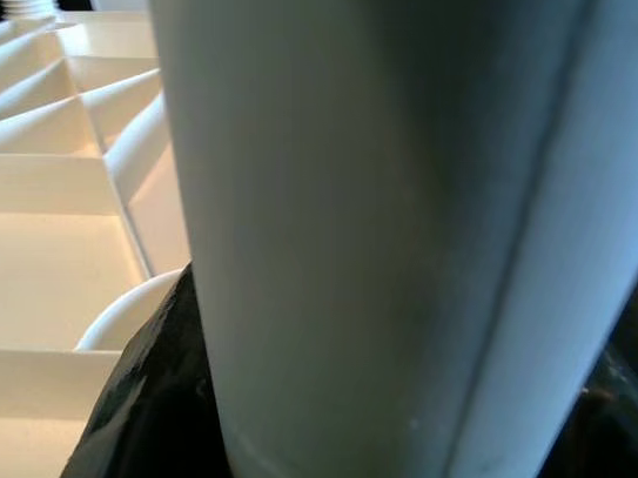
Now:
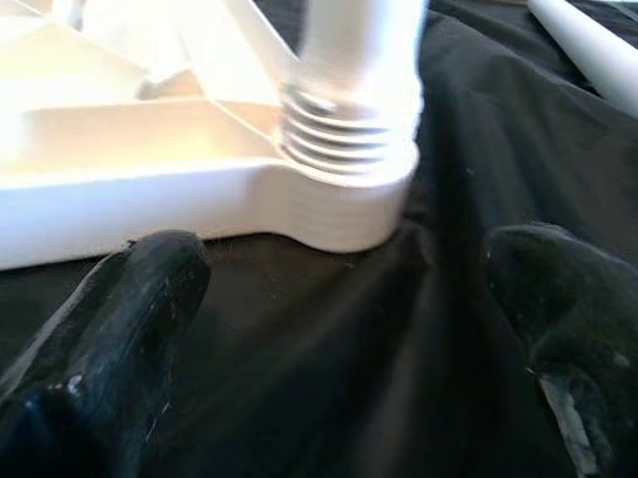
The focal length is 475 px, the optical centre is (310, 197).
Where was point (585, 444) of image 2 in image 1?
on the gripper
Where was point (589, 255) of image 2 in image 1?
on the gripper
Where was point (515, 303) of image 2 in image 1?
on the gripper
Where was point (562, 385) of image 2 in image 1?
on the gripper
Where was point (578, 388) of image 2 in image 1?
on the gripper
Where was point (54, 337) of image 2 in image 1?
on the gripper
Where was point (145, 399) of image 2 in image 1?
on the gripper
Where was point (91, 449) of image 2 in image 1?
on the gripper
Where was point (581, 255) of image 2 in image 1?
on the gripper
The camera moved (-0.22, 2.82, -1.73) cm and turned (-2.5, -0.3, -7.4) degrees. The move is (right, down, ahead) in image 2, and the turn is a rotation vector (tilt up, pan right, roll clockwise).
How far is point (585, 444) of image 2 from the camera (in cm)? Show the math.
In image 1: it moves with the camera, so can't triangulate
Depth ~ 6.9 cm
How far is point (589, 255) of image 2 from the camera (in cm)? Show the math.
In image 1: it moves with the camera, so can't triangulate
Depth ~ 7.5 cm
